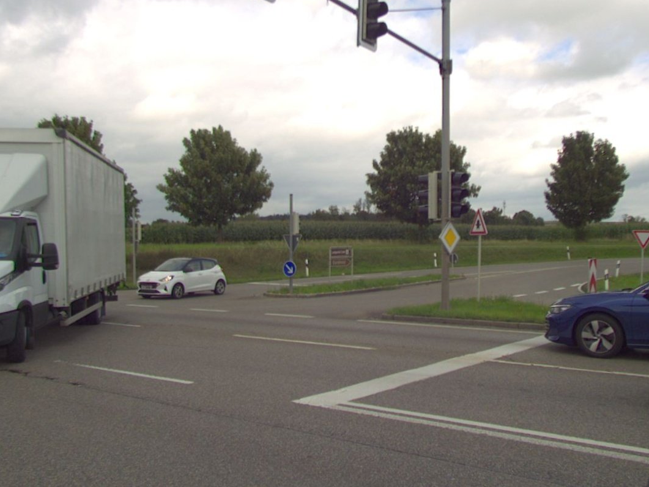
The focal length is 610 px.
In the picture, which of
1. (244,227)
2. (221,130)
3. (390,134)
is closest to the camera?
(221,130)

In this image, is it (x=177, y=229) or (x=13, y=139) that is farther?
(x=177, y=229)

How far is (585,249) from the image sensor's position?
5271 centimetres

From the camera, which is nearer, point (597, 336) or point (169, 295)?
point (597, 336)

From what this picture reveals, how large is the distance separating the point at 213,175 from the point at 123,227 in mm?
30344

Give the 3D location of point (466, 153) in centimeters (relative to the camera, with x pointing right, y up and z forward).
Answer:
(1284, 792, 5481)

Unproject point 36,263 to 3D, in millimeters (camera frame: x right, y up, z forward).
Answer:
(-4686, -318, 10088)

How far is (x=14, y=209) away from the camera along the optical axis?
32.5ft

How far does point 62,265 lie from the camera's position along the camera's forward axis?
34.4 feet

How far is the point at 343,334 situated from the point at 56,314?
217 inches

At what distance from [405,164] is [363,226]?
47.8 ft

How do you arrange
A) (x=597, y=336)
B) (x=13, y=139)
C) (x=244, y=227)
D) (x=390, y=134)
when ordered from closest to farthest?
(x=597, y=336), (x=13, y=139), (x=390, y=134), (x=244, y=227)

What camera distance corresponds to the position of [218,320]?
14.9 meters

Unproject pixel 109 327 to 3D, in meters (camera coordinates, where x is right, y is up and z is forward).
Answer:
(-4.67, -1.78, 13.42)

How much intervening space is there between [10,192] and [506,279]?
2926 centimetres

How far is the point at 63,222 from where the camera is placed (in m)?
10.7

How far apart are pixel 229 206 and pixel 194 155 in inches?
195

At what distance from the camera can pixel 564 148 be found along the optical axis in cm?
5970

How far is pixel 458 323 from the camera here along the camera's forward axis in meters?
13.6

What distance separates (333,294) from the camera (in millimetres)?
24204

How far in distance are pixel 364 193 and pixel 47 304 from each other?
152 ft

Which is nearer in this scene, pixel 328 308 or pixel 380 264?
pixel 328 308

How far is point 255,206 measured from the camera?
157 ft
